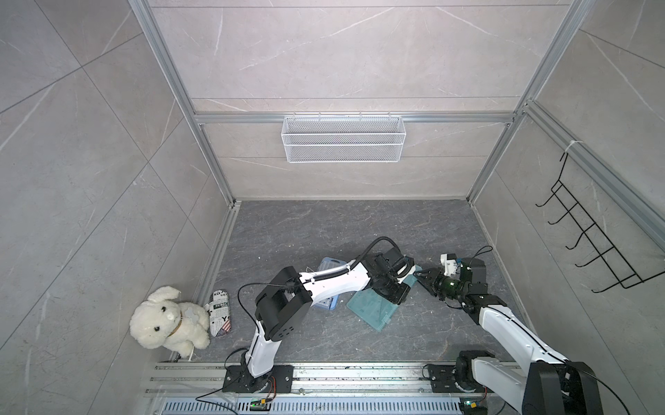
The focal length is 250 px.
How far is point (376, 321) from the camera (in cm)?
80.1
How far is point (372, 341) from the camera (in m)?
0.824
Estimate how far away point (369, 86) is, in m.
0.864
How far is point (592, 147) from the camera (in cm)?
68.9
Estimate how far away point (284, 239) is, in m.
1.091
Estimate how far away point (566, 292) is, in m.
0.768
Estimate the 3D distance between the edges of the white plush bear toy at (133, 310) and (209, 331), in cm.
22.3
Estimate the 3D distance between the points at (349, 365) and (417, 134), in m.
0.871
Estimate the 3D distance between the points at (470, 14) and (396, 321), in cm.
96.2
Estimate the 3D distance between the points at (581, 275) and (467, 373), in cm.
43.6
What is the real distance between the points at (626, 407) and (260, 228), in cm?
111.2
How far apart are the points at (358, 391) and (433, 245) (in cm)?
61.8
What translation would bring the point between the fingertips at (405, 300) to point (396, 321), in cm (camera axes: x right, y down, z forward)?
-1.8, 8.5, 4.1
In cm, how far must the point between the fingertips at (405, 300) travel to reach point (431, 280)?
12.5
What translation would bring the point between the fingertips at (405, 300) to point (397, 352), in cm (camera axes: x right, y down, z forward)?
-2.9, 15.7, -2.3
